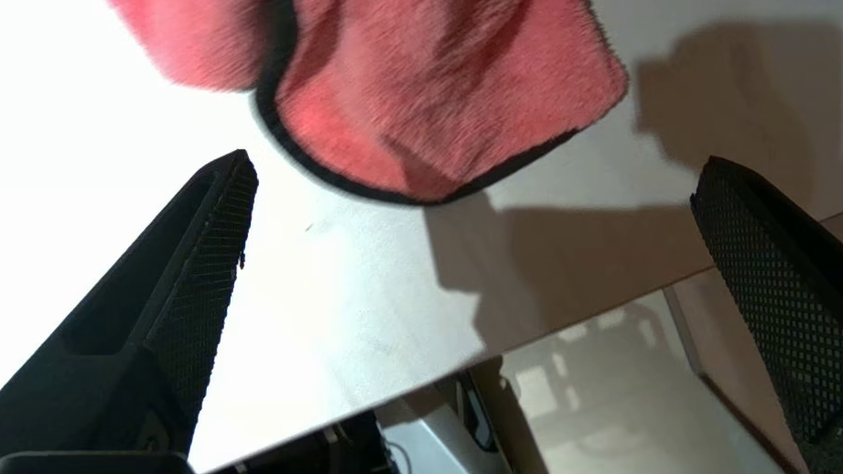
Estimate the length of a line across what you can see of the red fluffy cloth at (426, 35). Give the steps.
Physical size ≈ 16.8 cm
Edge pixels: (136, 35), (599, 35)
Size in pixels = 599 − 136 = 463 px
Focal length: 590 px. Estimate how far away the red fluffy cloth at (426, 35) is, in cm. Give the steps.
Depth = focal length × physical size ÷ size in pixels = 590 × 16.8 ÷ 463 = 21.4 cm
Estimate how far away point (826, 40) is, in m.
0.211
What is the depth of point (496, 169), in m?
0.222
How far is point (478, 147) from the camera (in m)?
0.215
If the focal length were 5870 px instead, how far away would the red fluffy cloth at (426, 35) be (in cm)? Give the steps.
Depth = focal length × physical size ÷ size in pixels = 5870 × 16.8 ÷ 463 = 213.0 cm
